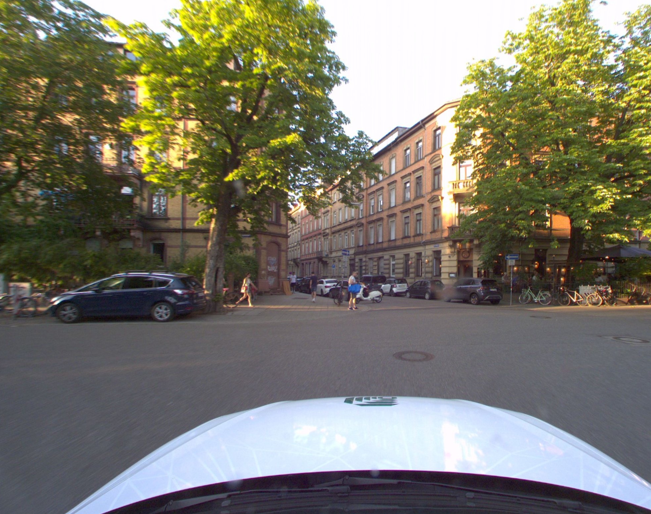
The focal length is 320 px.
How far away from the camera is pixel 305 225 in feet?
213

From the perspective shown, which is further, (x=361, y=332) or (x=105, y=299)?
(x=105, y=299)

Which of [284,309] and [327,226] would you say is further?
[327,226]

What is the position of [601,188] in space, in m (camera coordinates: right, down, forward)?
(13.22, -3.28, 14.02)

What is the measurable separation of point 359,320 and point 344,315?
84.0 inches

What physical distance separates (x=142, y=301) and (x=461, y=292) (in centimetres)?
1578

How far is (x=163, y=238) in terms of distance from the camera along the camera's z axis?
24.2 m

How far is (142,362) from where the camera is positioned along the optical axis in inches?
240

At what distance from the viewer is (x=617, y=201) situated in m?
12.2

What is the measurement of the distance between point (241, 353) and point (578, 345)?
719 centimetres

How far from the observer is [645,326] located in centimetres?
903

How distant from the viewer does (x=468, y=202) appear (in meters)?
16.1

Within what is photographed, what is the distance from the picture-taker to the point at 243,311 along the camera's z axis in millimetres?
14068

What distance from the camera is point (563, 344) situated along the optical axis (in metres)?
6.47

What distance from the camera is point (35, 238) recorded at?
17340 mm

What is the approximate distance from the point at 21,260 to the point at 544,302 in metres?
26.4

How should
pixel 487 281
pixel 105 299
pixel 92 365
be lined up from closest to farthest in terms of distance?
pixel 92 365 < pixel 105 299 < pixel 487 281

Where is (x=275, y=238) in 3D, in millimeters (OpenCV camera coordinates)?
(-3616, -1312, 25131)

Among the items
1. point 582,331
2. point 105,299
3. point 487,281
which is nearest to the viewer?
point 582,331

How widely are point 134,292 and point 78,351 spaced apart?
4.65 metres

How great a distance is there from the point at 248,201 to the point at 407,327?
8255 mm

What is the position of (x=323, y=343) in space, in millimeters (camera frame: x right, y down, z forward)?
(-23, 1915, 7223)

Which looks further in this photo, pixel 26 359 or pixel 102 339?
pixel 102 339
